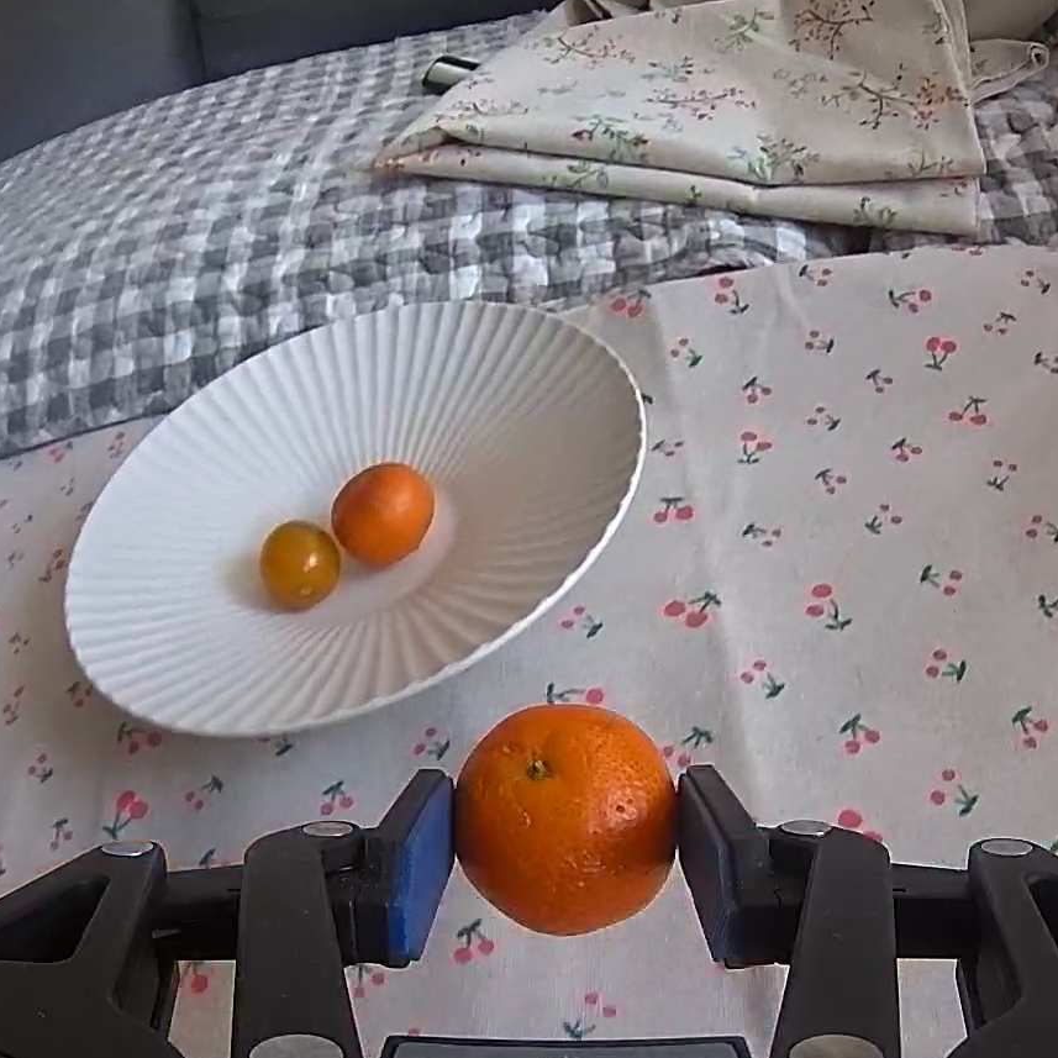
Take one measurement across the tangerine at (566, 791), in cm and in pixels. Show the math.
True size ≈ 3.5 cm
Edge pixels: (561, 935), (570, 705)
Size in pixels = √((570 - 561)² + (935 - 705)²) = 230 px
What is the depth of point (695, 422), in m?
0.35
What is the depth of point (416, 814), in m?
0.12
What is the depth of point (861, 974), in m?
0.07
